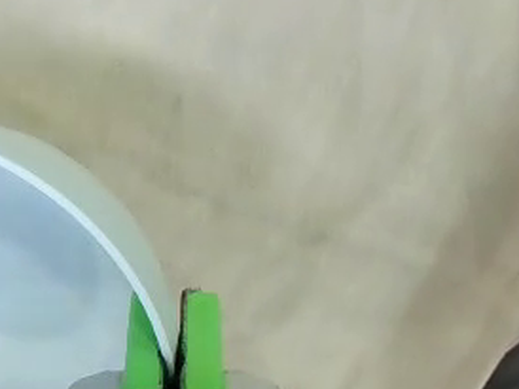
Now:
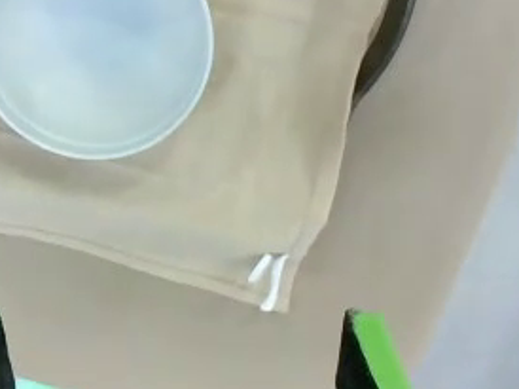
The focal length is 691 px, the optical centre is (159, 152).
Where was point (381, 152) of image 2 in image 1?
out of view
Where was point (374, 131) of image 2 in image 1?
out of view
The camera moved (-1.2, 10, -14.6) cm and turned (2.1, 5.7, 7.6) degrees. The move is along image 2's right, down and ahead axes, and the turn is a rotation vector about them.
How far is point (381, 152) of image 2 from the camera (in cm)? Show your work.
Same point in image 1: out of view, so can't triangulate
Depth by eye ≈ 37.7 cm
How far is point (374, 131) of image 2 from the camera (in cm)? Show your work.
Same point in image 1: out of view, so can't triangulate
Depth by eye ≈ 37.2 cm
